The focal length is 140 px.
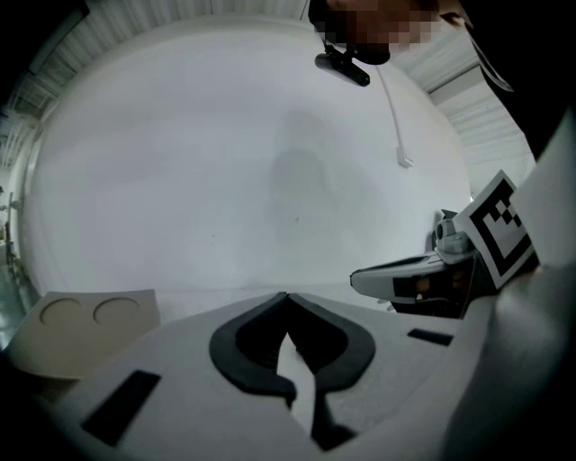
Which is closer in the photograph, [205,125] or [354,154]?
[205,125]

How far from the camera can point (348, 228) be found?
1.506ft

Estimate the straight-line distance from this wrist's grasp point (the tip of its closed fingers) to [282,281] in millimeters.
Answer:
326

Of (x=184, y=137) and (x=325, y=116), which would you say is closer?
(x=184, y=137)

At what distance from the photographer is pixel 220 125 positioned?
356 mm

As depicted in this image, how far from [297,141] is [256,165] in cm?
16.5

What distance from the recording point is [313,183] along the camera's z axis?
1.397ft

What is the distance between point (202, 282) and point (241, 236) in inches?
7.67

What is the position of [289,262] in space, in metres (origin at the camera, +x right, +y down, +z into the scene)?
(0.008, 0.106, 0.416)

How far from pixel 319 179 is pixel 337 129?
0.243 meters

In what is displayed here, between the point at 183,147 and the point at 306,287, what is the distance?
2.031 ft

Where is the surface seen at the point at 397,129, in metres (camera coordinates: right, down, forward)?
(0.612, -0.551, 0.523)

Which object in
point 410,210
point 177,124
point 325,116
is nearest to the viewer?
point 177,124

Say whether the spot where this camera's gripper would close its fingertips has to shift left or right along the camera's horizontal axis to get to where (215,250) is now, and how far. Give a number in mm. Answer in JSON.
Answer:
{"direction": "left", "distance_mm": 218}

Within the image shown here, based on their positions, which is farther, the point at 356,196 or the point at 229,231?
the point at 356,196

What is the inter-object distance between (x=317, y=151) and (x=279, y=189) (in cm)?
19.5

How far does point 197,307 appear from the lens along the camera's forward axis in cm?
36.0

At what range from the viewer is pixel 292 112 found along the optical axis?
0.403 meters

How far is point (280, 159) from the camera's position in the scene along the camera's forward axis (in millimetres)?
400

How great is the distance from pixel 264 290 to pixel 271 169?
14.86 inches

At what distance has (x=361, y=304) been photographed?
46.8cm

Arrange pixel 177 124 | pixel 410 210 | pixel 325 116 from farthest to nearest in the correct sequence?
pixel 410 210 > pixel 325 116 > pixel 177 124

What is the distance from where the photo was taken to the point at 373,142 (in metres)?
0.482

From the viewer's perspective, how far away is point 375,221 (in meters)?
0.488

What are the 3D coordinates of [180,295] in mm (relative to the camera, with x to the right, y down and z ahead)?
(-347, 220, 349)

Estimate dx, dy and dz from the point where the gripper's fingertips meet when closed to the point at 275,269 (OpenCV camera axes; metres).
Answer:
(-0.042, 0.074, 0.299)

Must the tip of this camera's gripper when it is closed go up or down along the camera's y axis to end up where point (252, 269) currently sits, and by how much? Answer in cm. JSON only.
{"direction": "down", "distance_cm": 7.1}
